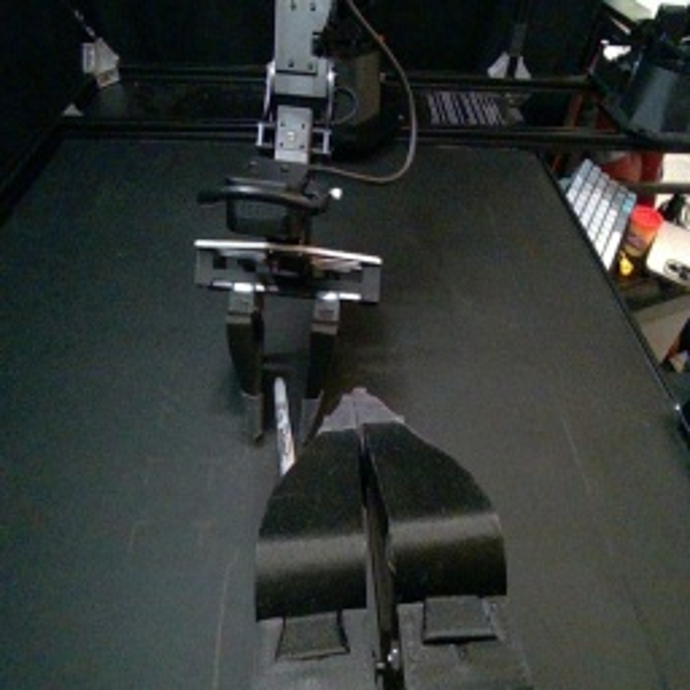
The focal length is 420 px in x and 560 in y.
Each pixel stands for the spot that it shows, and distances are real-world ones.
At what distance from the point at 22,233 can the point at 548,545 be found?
0.601m

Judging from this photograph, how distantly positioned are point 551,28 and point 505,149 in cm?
29.9

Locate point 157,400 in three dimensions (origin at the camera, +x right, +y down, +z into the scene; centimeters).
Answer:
(-16.0, 3.2, 36.0)

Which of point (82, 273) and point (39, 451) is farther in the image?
point (82, 273)

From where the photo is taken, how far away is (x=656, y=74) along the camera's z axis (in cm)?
59.7

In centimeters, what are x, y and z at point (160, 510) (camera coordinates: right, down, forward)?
(-13.6, 8.9, 31.0)

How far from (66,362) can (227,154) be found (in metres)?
0.323

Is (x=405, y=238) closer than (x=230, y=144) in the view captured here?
Yes

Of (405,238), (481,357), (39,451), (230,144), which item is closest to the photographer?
(39,451)

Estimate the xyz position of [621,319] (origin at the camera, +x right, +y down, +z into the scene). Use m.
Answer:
(0.295, -0.024, 0.446)

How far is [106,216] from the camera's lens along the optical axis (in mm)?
513

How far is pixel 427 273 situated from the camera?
0.474 metres

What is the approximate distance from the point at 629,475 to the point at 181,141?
2.062ft

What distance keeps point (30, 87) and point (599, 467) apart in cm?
82.1

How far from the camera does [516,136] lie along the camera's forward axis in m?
0.647

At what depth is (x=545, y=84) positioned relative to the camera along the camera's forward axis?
760 millimetres

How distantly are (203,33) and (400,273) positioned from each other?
0.595 m

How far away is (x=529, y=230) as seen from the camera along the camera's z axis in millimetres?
529

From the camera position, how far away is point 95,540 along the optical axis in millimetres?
296

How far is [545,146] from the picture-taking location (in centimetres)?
65.0

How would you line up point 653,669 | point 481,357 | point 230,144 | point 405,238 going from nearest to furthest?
1. point 653,669
2. point 481,357
3. point 405,238
4. point 230,144

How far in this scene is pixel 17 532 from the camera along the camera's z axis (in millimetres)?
296

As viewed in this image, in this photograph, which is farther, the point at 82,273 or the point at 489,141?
the point at 489,141
